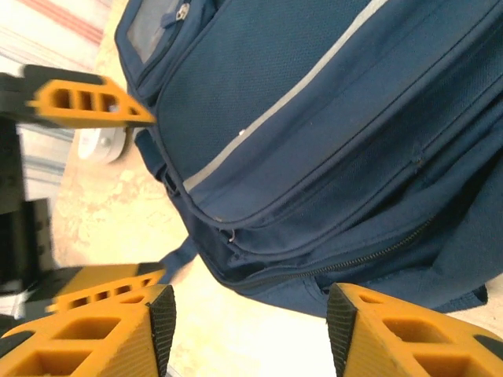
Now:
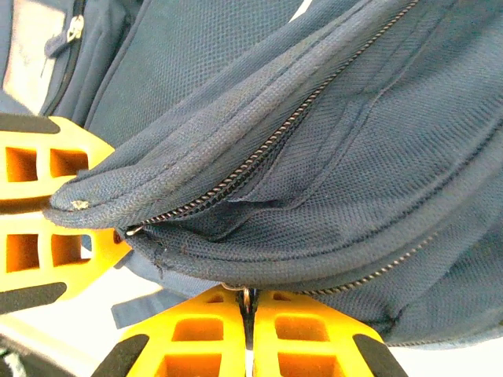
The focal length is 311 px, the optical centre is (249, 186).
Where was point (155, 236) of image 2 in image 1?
moved
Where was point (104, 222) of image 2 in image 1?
moved
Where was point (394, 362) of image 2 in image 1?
on the gripper
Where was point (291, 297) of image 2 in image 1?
on the gripper
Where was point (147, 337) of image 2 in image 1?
on the gripper
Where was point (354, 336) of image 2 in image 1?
on the gripper
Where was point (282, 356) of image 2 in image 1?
on the gripper
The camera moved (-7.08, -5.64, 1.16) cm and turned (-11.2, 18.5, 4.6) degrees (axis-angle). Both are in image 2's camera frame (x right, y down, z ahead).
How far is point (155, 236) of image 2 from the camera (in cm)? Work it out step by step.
In image 1: it moved, so can't triangulate
Depth: about 8.6 cm
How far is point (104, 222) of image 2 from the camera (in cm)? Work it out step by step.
In image 1: it moved, so can't triangulate
Depth: about 7.8 cm
